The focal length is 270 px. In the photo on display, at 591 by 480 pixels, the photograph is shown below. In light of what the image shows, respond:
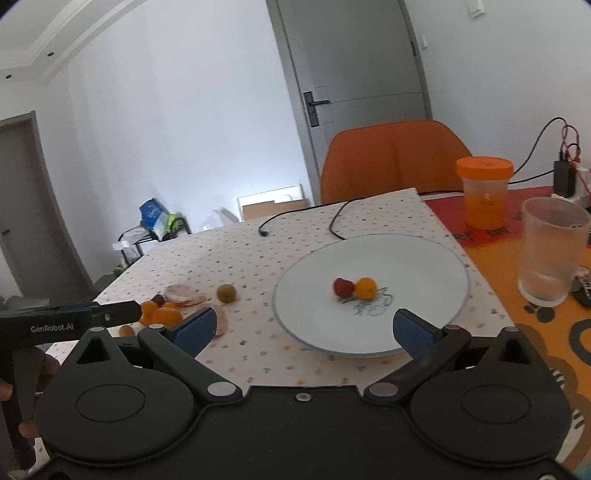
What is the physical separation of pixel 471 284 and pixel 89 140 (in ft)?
8.933

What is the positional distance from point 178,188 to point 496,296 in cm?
208.5

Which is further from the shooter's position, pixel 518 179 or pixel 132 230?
pixel 132 230

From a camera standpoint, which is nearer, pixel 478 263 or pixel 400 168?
pixel 478 263

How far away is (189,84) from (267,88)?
1.891ft

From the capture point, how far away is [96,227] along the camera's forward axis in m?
2.111

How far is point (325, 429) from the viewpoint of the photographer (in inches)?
1.77

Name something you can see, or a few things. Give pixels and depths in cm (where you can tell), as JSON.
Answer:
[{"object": "small red fruit", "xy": [342, 287], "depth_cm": 30.3}, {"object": "frosted cup", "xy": [552, 251]}, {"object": "orange-lidded jar", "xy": [484, 192], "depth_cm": 35.7}]

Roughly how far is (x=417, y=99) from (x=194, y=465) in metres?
1.899

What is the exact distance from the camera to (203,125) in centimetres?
169.8

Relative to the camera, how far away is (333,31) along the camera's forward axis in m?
1.352

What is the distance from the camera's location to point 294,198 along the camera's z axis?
6.077 ft

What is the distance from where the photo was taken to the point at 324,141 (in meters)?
1.678

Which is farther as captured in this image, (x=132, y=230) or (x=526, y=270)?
(x=132, y=230)

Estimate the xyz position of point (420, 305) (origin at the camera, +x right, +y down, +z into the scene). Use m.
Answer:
(0.121, 0.063, 0.263)

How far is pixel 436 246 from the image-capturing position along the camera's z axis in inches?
11.96

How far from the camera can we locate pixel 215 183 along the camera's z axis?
1873mm

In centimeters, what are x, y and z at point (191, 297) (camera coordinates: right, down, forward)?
(-16.6, 7.8, 37.7)
